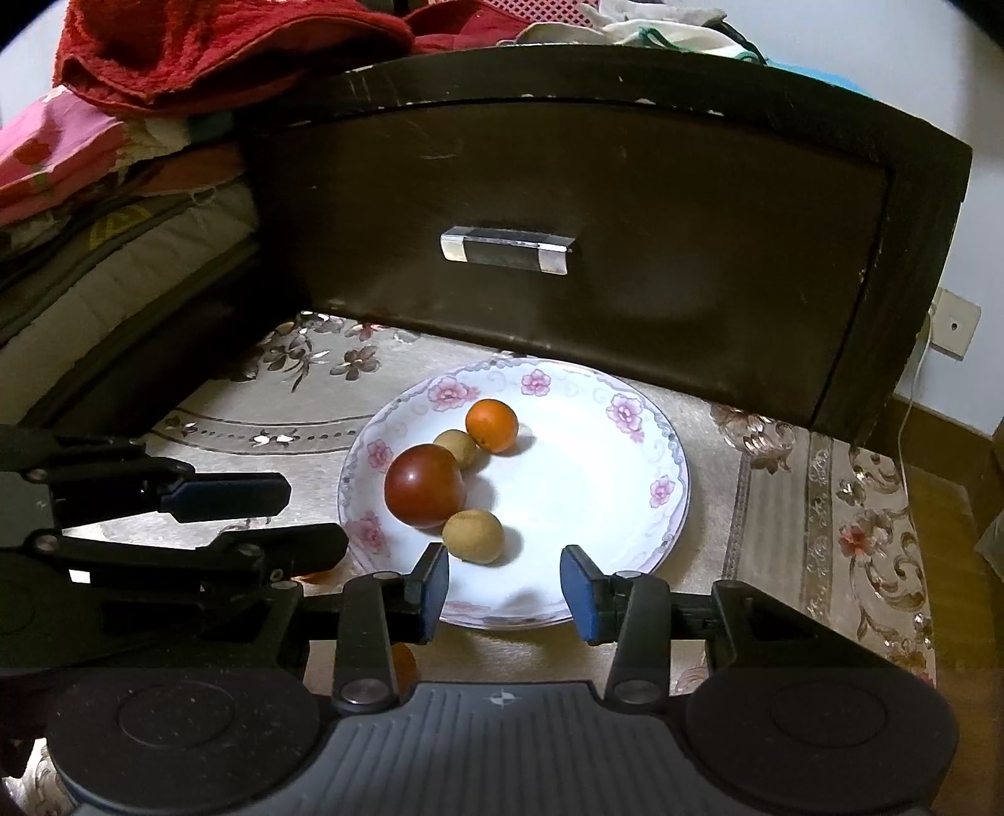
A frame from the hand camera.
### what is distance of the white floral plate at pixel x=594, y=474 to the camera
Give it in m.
0.254 m

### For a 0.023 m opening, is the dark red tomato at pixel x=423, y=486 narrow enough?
no

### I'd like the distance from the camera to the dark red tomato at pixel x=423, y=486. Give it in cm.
21.6 cm

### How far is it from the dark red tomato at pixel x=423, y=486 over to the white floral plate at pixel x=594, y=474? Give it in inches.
3.8 in

